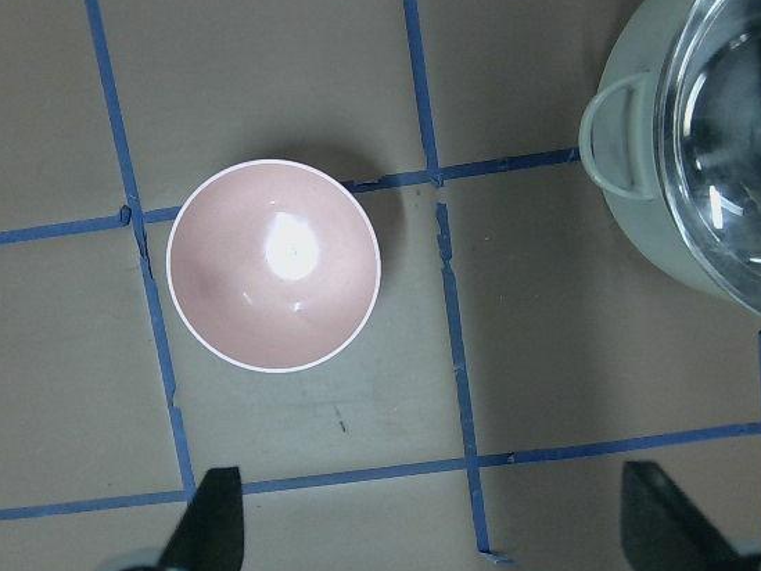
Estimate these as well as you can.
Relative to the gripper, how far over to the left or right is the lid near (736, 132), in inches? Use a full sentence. The sideways correction needed to align the end effector with the lid near (736, 132) is 9.0 in to the right.
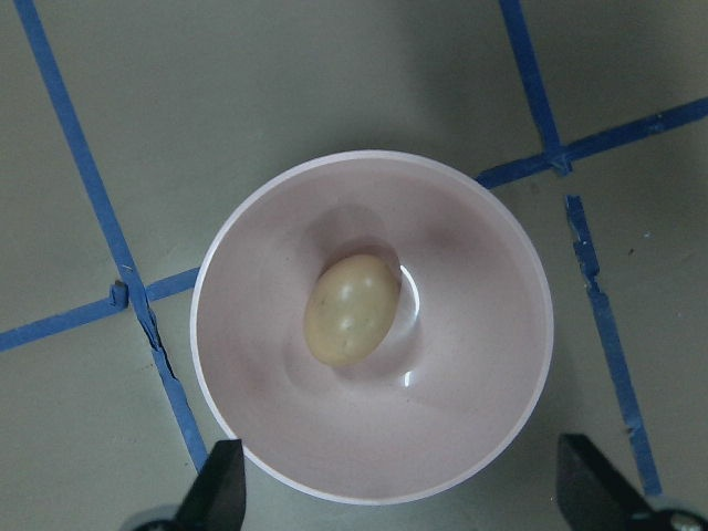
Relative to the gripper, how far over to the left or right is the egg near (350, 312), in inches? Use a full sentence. The sideways correction needed to align the end effector with the egg near (350, 312) is 0.6 in to the left.
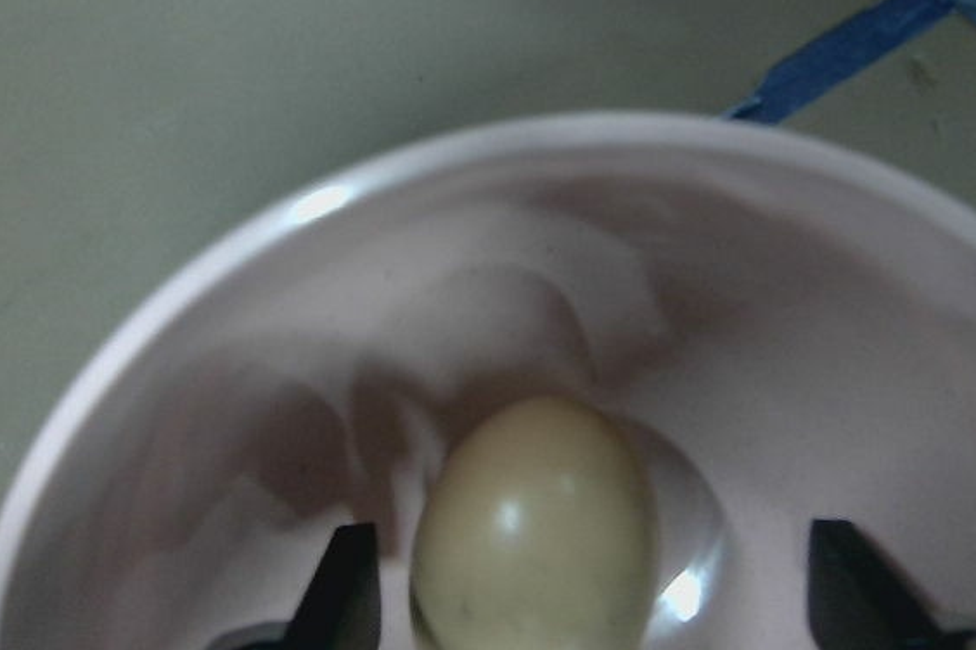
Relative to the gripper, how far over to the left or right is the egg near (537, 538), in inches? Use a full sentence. The sideways correction needed to align the end effector with the egg near (537, 538) is 0.4 in to the left.
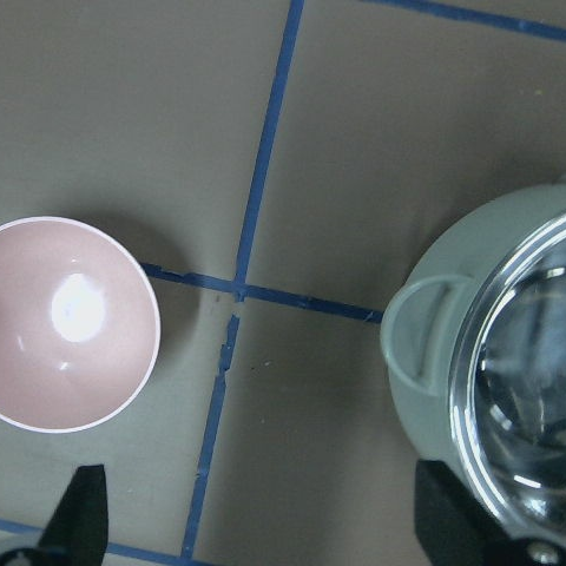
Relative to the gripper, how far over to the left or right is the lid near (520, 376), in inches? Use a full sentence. The sideways correction needed to align the end effector with the lid near (520, 376) is 7.7 in to the right.
